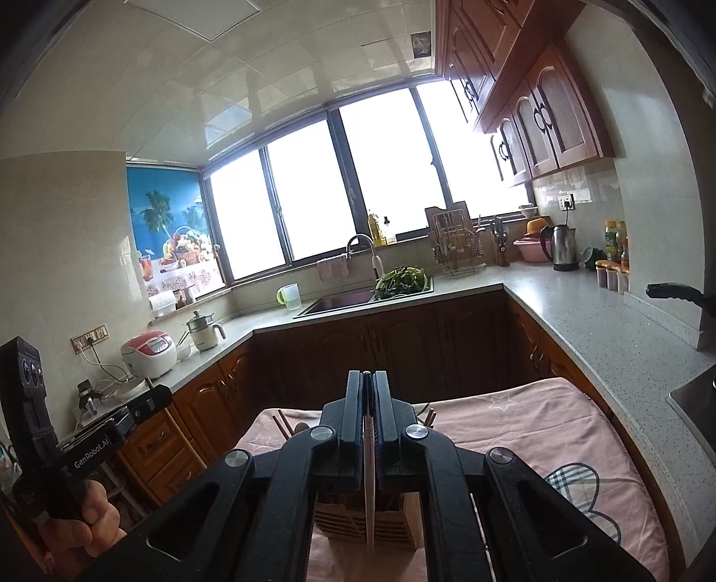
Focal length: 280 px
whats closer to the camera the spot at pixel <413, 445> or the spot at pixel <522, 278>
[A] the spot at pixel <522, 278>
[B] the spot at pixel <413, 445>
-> [B]
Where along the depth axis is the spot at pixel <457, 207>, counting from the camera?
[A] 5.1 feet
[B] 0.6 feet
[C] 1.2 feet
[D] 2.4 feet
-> [A]
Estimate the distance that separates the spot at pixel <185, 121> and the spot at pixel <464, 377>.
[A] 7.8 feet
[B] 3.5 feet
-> [A]
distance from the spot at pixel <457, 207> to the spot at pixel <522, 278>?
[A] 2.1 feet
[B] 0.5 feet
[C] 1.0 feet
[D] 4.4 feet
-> [A]
